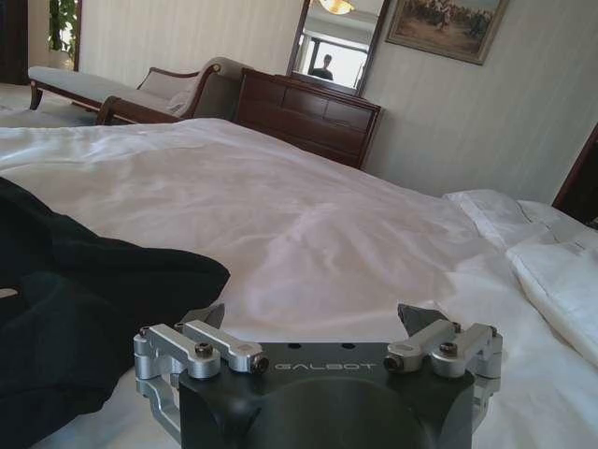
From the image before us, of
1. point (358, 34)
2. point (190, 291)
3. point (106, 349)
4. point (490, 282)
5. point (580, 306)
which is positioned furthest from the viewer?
point (358, 34)

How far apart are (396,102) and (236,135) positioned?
2.238 metres

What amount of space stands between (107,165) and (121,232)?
25.6 centimetres

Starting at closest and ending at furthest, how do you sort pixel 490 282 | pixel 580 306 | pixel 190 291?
1. pixel 190 291
2. pixel 580 306
3. pixel 490 282

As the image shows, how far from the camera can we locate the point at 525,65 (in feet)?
9.116

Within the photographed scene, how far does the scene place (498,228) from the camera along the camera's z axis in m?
0.963

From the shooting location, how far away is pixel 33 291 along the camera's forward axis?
337 millimetres

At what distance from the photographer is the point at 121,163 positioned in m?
0.695

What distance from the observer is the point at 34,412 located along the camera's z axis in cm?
23.2

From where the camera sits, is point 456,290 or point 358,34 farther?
point 358,34

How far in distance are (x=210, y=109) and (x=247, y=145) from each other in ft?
6.902

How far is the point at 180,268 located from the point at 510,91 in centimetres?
325.2

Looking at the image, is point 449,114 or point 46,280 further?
point 449,114

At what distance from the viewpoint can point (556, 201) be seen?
2.873m

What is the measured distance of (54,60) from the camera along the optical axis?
176.31 inches

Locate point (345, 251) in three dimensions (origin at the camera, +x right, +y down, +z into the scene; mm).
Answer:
(83, 39, 601)

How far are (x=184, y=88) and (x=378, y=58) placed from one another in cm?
174.4

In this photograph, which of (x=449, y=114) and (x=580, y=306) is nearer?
(x=580, y=306)

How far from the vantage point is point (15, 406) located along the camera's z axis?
9.01 inches

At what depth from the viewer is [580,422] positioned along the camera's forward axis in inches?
13.73

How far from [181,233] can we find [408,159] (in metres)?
2.996

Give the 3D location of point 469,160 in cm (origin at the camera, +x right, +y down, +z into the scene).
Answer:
(147.6, -56.6, 307.1)

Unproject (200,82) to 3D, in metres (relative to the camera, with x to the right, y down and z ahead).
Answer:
(-0.726, -1.118, 2.817)
